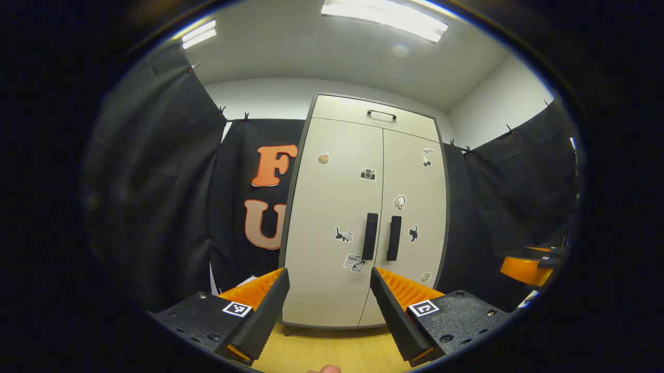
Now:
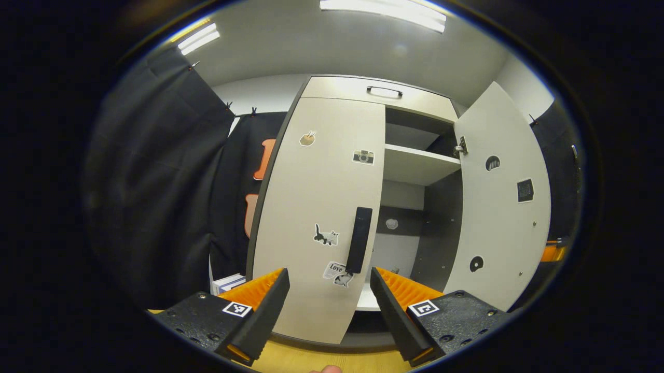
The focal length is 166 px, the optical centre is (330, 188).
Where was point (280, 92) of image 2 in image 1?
[272, 96]
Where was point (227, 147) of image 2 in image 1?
[221, 153]
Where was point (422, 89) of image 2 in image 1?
[411, 111]
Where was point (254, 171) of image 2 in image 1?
[251, 178]
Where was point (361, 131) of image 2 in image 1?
[365, 152]
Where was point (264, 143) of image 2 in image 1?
[260, 150]
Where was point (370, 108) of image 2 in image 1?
[371, 131]
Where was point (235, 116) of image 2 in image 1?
[227, 121]
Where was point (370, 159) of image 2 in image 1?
[373, 176]
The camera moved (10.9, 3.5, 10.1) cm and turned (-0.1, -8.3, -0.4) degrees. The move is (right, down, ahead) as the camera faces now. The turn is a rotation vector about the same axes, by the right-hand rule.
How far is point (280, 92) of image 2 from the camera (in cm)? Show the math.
In image 1: (272, 96)
Lens distortion: too large to triangulate
Estimated depth ≈ 174.6 cm
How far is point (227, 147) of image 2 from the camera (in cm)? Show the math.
In image 1: (221, 153)
Lens distortion: too large to triangulate
Estimated depth ≈ 100.4 cm
